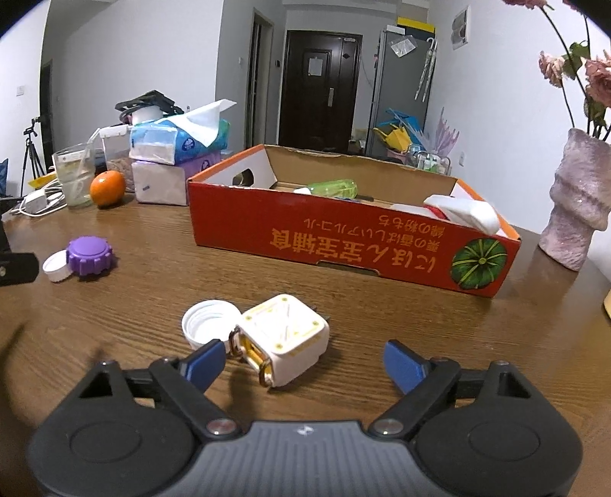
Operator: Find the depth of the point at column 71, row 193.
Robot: 34.6 cm
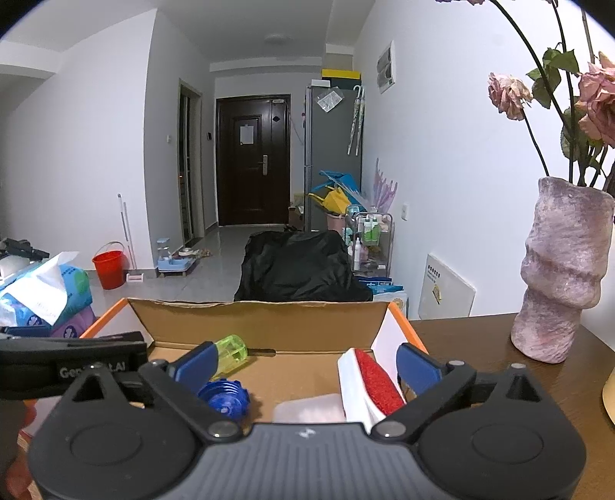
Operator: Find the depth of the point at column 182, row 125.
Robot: 287.6 cm
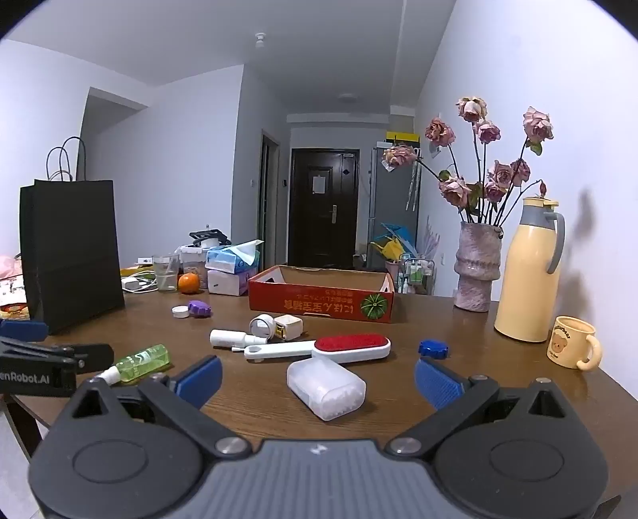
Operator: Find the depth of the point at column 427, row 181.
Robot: 265.7 cm
